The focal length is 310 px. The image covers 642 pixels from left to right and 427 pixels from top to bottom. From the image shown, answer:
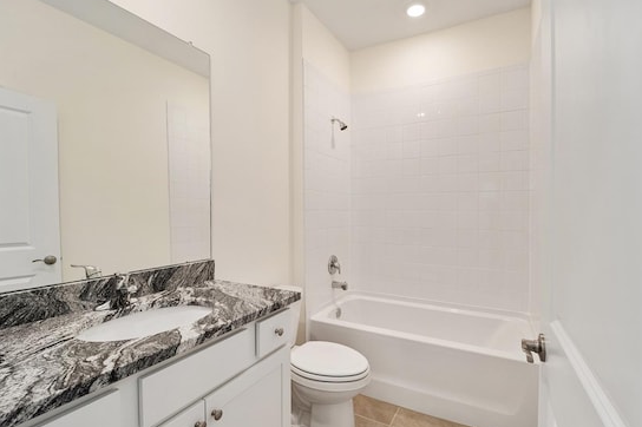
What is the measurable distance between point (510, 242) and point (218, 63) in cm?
227

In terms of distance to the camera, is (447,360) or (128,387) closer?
(128,387)

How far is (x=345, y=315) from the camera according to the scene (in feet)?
8.49

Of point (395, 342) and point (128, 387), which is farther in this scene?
point (395, 342)

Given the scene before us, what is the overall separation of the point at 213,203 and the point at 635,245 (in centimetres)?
159

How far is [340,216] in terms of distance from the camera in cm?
272

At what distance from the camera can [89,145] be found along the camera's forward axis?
3.84 ft

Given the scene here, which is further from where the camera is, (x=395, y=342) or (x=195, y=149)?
(x=395, y=342)

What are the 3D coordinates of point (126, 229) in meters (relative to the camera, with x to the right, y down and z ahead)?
(-0.77, 0.06, 1.28)

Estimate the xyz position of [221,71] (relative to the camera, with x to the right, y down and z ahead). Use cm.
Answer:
(-52, -76, 168)

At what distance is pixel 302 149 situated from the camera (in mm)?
2219

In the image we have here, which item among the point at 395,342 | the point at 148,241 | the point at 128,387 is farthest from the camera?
the point at 395,342

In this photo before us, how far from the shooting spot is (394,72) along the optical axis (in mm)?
2665

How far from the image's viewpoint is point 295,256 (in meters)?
2.22

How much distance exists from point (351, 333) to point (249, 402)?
3.70 ft

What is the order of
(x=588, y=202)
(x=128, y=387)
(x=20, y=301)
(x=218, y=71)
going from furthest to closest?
(x=218, y=71)
(x=20, y=301)
(x=128, y=387)
(x=588, y=202)

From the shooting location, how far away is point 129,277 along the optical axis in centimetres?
126

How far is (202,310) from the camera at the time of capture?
120 cm

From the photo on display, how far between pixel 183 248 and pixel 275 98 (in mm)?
1159

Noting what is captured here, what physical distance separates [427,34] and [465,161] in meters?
1.10

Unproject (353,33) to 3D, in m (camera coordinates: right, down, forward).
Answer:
(0.28, -1.49, 2.56)

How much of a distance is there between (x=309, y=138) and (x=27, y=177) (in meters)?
1.58

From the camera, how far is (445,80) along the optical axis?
8.07 feet
